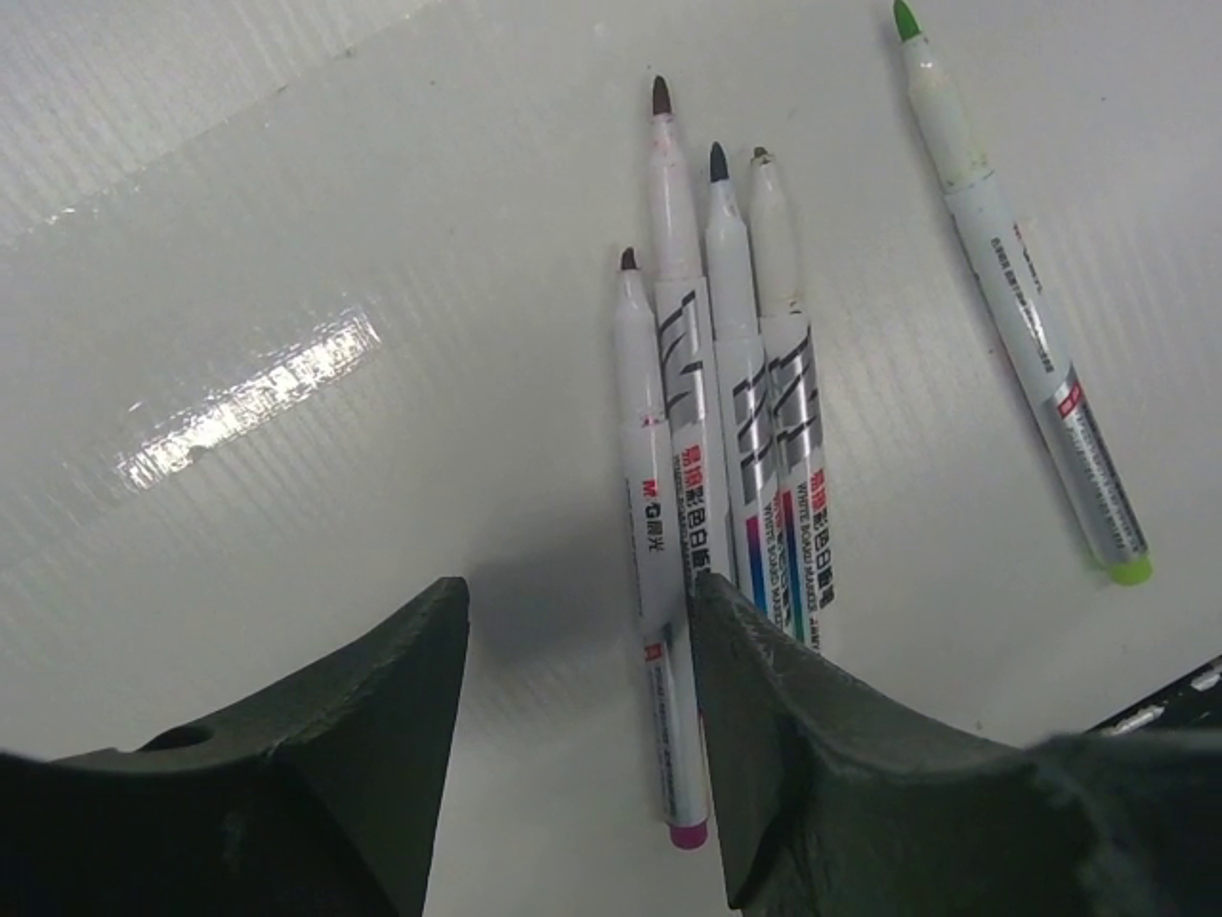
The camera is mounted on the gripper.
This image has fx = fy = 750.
> If you widened the canvas to add room next to the purple cap seen at 690,839 on the side away from the green cap seen at 1127,574, which edge would you extend, right or left?
a: left
b: right
a
> Reading the picture downward from its upper edge, which comes last, the purple cap seen at 690,839 or the green cap seen at 1127,574?
a: the purple cap
b: the green cap
a
> When shrinking the frame from the left edge only, which survives the crop longest, the green cap seen at 1127,574 or the purple cap seen at 690,839?
a: the purple cap
b: the green cap
b
> If detections are sorted by top-left-origin y in descending order, which comes first, the green cap seen at 1127,574 or the purple cap seen at 690,839?
a: the green cap
b: the purple cap
b
